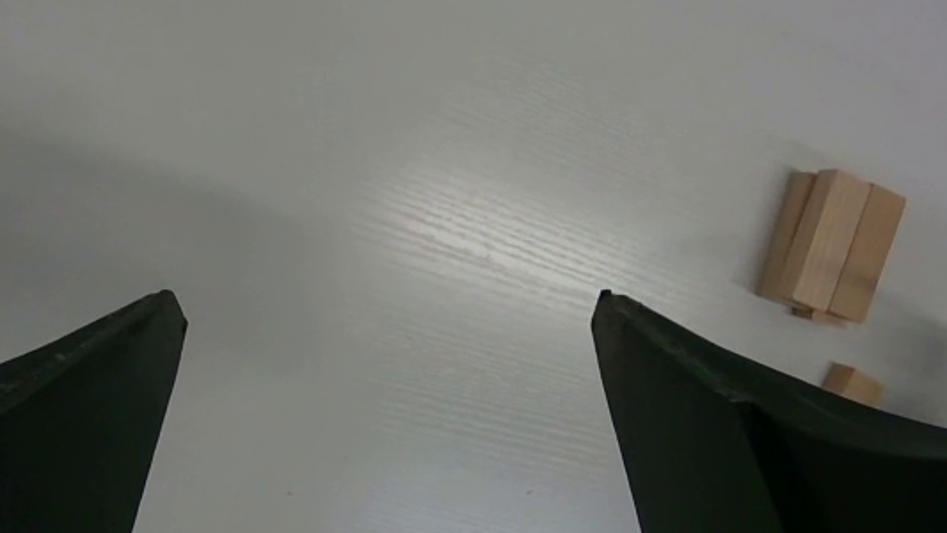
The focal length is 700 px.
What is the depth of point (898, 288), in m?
0.418
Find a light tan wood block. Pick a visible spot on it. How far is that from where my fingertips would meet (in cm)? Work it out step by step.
Where the fingertips would meet: pixel (383, 309), depth ≈ 14.9 cm
Light tan wood block: pixel (828, 222), depth ≈ 37.5 cm
Forward = object depth − fingertip depth = 37.5 − 14.9 = 22.6 cm
Right of the fingertips ≈ 23.2 cm
Down from the fingertips ≈ -1.9 cm
Distance = √(forward² + right² + down²) = √(22.6² + 23.2² + (-1.9)²) = 32.4 cm
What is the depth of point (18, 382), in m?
0.095
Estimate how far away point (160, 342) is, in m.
0.140
